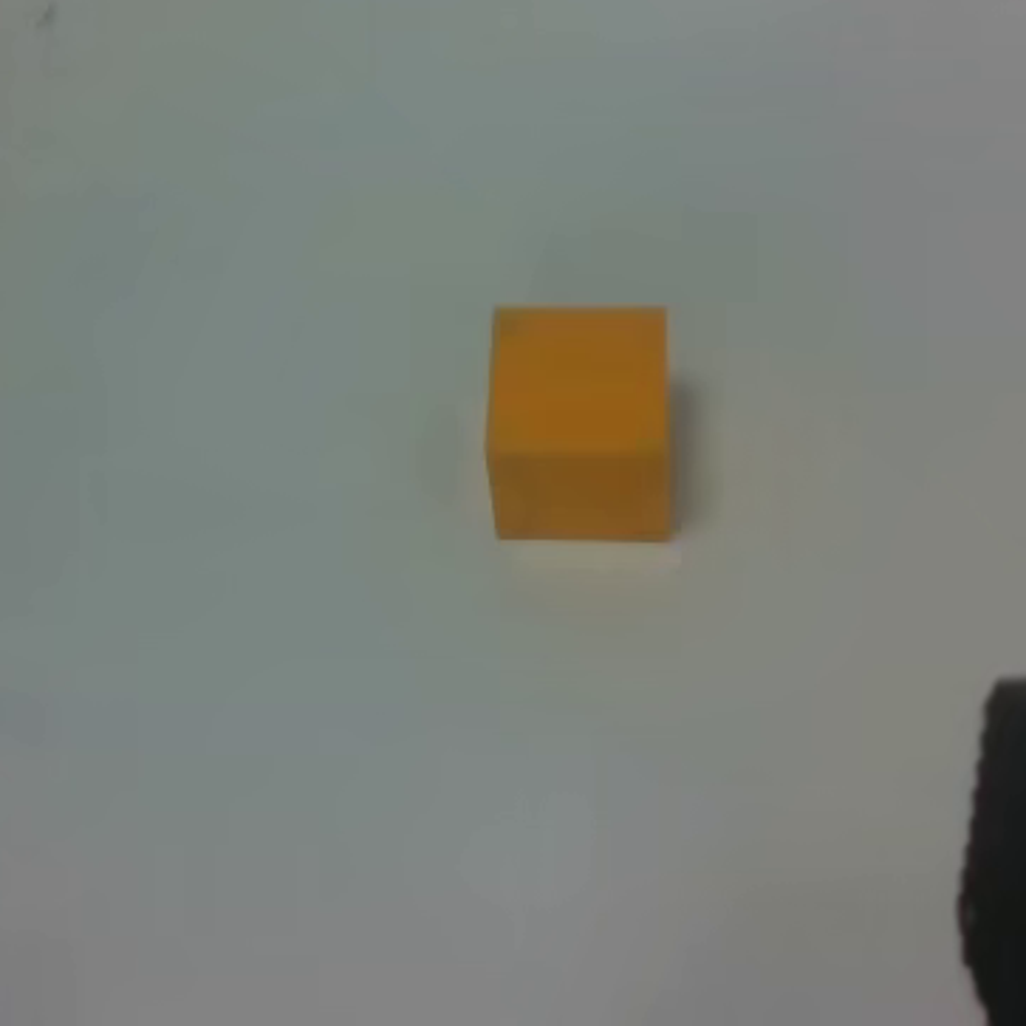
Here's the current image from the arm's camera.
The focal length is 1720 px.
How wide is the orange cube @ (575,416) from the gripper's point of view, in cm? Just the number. 4.0
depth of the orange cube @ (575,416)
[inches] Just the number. 14.9
